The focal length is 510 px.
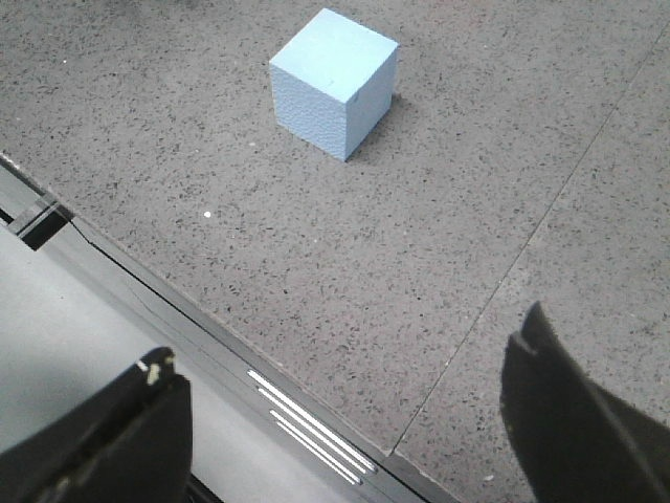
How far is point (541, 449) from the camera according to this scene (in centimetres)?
9.6

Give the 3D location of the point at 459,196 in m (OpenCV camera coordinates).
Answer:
(0.086, -0.029, 0.347)

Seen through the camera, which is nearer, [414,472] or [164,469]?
[164,469]

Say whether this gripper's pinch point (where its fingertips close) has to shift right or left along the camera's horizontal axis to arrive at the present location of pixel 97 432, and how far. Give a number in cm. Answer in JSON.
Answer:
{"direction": "left", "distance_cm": 3.9}

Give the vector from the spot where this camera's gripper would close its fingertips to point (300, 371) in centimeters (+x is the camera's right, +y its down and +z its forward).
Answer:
(-2.0, 4.3, 17.5)

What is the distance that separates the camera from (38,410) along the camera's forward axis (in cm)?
111.6

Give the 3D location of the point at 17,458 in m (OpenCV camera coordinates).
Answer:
(-0.044, 0.031, 0.073)

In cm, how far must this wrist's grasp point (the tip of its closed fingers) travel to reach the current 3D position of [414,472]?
18.8

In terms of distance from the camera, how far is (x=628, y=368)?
295 mm

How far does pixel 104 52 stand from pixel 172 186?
14.0 centimetres

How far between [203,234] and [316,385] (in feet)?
0.394

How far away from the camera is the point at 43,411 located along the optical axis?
43.92 inches

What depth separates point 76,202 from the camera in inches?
13.41

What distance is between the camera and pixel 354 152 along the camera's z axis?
1.190 ft

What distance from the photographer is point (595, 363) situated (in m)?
0.296

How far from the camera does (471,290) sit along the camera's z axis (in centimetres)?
31.6

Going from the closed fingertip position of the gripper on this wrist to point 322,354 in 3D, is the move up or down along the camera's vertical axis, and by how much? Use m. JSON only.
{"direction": "down", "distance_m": 0.034}

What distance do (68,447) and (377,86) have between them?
297mm

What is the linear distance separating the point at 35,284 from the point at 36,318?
8.8 cm

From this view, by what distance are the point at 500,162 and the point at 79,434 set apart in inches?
13.10

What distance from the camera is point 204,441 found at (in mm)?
1096

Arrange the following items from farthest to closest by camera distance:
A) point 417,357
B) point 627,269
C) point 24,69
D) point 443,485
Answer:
point 24,69, point 627,269, point 417,357, point 443,485

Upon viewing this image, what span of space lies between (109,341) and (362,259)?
103.9 centimetres

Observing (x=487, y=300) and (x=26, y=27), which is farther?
(x=26, y=27)

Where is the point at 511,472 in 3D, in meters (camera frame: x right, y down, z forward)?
(0.093, 0.120, 0.269)

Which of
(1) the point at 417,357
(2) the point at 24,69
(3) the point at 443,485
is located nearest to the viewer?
(3) the point at 443,485

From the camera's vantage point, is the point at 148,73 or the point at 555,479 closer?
the point at 555,479
